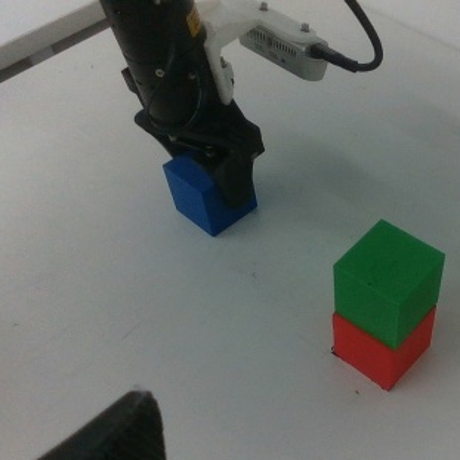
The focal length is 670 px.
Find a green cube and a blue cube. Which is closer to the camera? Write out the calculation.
Green cube: at (388, 271), depth ≈ 39.9 cm
Blue cube: at (198, 198), depth ≈ 52.9 cm
Compare the depths: 39.9 < 52.9
Closer to the camera: green cube
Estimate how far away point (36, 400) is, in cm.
47.3
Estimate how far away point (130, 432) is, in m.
0.100
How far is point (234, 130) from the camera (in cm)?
50.0
